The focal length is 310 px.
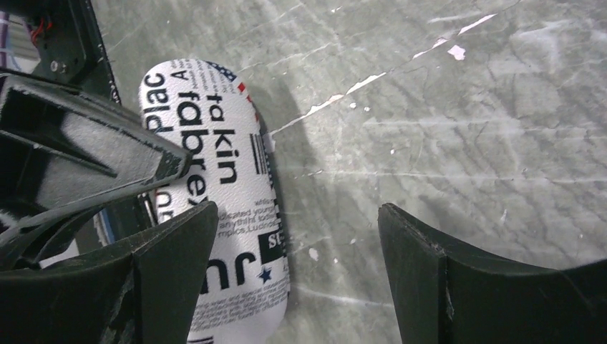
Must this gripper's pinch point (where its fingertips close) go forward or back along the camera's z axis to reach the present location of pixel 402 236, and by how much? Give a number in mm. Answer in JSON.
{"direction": "back", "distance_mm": 39}

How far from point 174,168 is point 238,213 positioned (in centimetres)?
3.9

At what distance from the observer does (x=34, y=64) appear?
34.6cm

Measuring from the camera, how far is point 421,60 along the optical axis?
16.7cm

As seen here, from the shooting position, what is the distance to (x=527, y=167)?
14.8 centimetres

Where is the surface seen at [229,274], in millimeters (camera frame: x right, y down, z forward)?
(-40, 52, 154)

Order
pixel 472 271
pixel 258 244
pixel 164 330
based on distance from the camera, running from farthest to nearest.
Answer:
1. pixel 258 244
2. pixel 164 330
3. pixel 472 271

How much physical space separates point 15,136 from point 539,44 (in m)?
0.241

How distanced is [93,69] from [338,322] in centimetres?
31.1

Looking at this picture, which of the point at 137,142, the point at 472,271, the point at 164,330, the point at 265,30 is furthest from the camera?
the point at 265,30

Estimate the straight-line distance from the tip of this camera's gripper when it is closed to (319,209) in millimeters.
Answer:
50

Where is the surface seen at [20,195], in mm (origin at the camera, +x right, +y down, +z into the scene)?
(-140, 12, 149)

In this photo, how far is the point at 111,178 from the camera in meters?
0.146

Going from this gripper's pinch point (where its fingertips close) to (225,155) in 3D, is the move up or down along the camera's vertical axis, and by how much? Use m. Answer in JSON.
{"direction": "up", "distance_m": 0.027}

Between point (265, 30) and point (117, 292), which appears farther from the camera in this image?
point (265, 30)

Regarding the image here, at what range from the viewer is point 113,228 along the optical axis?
0.949ft

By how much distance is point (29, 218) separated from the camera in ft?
0.461

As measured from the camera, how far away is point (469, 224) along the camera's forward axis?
160 millimetres

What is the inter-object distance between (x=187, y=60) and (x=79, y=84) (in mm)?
212

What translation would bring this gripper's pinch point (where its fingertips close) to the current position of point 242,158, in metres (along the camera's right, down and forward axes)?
(-0.030, -0.025, 0.018)

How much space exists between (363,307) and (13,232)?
18.2 cm

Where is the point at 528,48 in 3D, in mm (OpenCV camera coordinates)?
(104, -58, 146)

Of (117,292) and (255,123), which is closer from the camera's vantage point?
(117,292)

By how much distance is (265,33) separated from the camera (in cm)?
20.9

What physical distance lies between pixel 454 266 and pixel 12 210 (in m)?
0.185

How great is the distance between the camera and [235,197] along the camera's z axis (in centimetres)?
16.1

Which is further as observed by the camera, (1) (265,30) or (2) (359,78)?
(1) (265,30)
